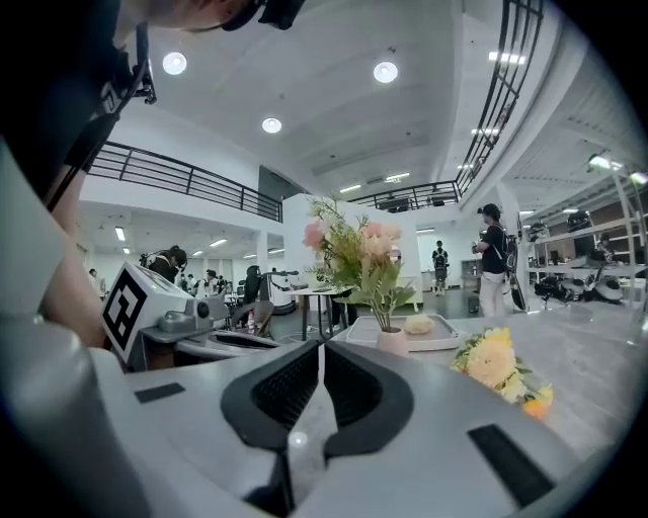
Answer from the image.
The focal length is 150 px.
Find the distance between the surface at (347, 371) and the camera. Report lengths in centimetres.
The camera is 7.6 cm from the surface at (347, 371).

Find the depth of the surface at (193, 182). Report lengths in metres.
About 2.723 m from the camera.

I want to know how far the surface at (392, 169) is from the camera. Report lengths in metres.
Roughly 5.088 m.

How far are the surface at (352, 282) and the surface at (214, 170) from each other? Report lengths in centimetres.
Just about 472.1 cm.

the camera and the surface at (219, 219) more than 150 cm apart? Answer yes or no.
Yes

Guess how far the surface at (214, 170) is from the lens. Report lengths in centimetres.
That's 307.2 cm.

